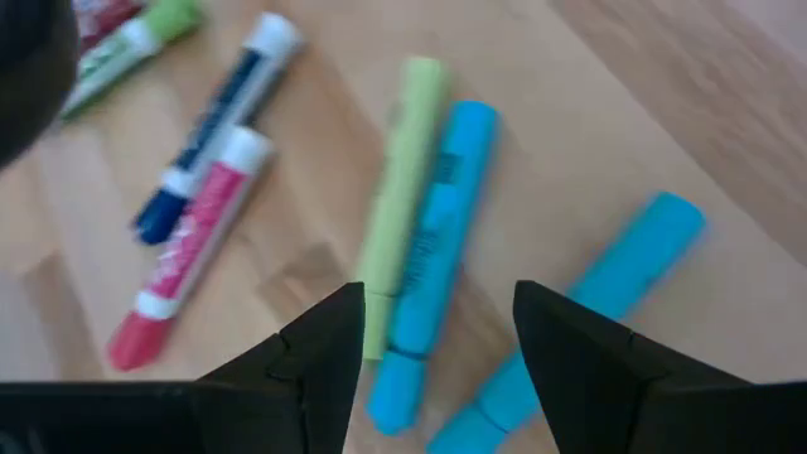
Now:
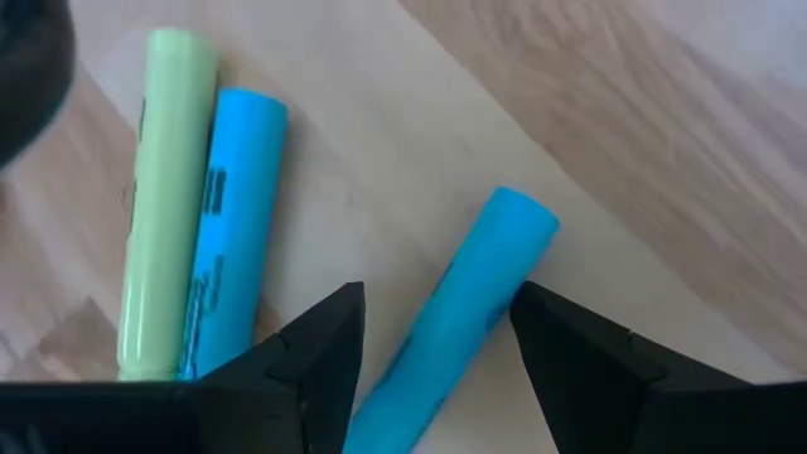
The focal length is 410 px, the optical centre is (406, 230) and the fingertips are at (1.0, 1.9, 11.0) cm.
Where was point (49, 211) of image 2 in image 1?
[307, 179]
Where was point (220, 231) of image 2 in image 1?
[451, 195]
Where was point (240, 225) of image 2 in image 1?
[462, 194]
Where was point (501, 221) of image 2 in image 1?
[659, 218]
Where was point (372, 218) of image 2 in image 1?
[549, 203]
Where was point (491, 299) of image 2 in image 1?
[642, 275]
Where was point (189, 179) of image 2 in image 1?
[424, 159]
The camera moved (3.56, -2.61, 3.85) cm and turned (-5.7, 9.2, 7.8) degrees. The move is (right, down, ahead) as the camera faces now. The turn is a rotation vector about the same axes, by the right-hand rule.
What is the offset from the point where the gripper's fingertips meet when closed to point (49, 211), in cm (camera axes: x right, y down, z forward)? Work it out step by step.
Match in image 1: (307, 179)
Lens distortion: small
With the camera's turn undone = (307, 179) rotated by (5.7, -9.2, -7.8) degrees = (222, 153)
Disparity in x = 222 - 49 = 173 px
Pixels from centre = 222 - 406 = -184 px
Depth = (focal length * move right - pixels from centre * move ahead) / disparity = (410 * 3.56 - (-184) * 3.85) / 173 = (1459.6 - (-708.4)) / 173 = 2168 / 173 = 12.5 cm
Right of the camera = (x - centre x) * depth / focal length = (49 - 406) * 12.5 / 410 = -10.9 cm
Down from the camera = (y - centre y) * depth / focal length = (211 - 230) * 12.5 / 410 = -0.6 cm
From the fingertips = (right, down, depth) - fingertips = (-10.9, -0.6, 12.5) - (1.0, 1.9, 11.0) = (-11.9, -2.5, 1.5) cm
Between the fingers? no
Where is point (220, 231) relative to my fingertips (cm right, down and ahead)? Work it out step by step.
Match in image 1: (451, 195)
Lens distortion: small
With the camera's turn undone = (451, 195) rotated by (5.7, -9.2, -7.8) degrees = (377, 152)
Disparity in x = 377 - 220 = 157 px
Pixels from centre = 377 - 406 = -29 px
Depth = (focal length * move right - pixels from centre * move ahead) / disparity = (410 * 3.56 - (-29) * 3.85) / 157 = (1459.6 - (-111.65)) / 157 = 1571.25 / 157 = 10.0 cm
Right of the camera = (x - centre x) * depth / focal length = (220 - 406) * 10.0 / 410 = -4.5 cm
Down from the camera = (y - centre y) * depth / focal length = (231 - 230) * 10.0 / 410 = 0.0 cm
From the fingertips = (right, down, depth) - fingertips = (-4.5, 0.0, 10.0) - (1.0, 1.9, 11.0) = (-5.5, -1.9, -1.0) cm
Between the fingers? no
